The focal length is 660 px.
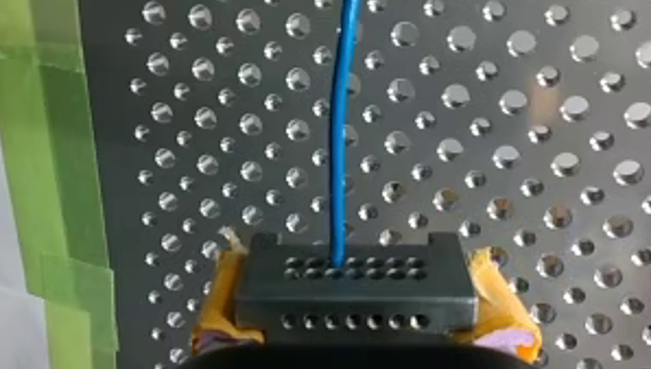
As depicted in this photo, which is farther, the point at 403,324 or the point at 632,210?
the point at 632,210

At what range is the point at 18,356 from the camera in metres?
0.360

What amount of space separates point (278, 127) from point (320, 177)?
0.085 feet

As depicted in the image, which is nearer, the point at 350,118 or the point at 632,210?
the point at 632,210

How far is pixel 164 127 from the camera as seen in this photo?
0.277 m

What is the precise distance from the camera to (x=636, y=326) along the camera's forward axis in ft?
0.785

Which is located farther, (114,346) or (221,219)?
(114,346)

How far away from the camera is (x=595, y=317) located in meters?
0.245

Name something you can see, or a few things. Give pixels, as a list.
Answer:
- blue cable [341, 99]

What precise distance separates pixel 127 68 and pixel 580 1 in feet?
0.574

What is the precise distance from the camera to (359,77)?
24.2 centimetres

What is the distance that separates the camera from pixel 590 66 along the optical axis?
0.215 meters

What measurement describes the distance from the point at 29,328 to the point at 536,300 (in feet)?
0.839

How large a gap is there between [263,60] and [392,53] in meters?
0.051

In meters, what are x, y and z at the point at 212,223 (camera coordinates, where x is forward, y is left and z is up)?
(0.286, 0.049, -0.017)

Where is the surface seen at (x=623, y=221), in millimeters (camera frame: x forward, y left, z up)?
(228, -104, -13)

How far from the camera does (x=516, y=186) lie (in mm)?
236

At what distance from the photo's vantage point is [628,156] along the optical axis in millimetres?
221
